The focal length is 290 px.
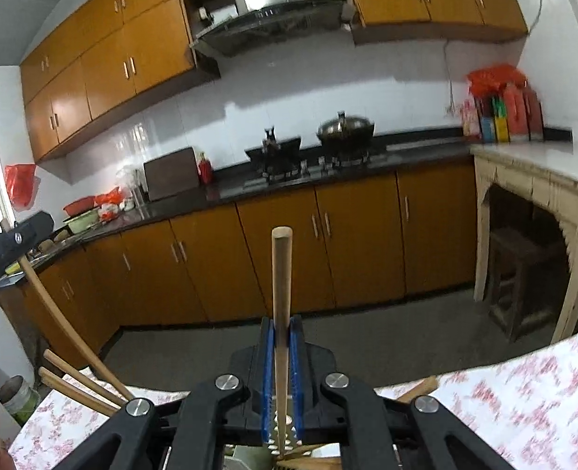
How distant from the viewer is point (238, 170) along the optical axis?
72.98 inches

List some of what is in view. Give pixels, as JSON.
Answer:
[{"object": "pink floral cloth", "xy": [540, 407]}]

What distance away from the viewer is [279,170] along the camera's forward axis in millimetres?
1500

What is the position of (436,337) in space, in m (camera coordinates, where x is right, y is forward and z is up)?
(0.691, 1.162, -0.467)

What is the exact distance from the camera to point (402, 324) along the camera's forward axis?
1.320m

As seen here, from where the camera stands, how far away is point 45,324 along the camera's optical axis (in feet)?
3.738

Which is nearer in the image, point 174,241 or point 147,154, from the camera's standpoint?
point 174,241

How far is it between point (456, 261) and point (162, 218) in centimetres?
156.4

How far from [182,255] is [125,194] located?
0.913m

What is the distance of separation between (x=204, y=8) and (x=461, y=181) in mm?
1832

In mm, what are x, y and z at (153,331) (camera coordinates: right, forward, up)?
(-931, 1751, -649)

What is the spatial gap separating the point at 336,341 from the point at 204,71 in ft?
5.405

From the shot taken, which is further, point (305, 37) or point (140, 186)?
point (140, 186)

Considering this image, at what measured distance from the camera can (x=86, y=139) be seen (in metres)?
1.806

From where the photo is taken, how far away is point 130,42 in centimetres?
126.2

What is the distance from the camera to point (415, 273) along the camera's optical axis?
1387 millimetres

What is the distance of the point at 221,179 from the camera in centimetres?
185.7

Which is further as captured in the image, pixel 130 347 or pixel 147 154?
pixel 147 154
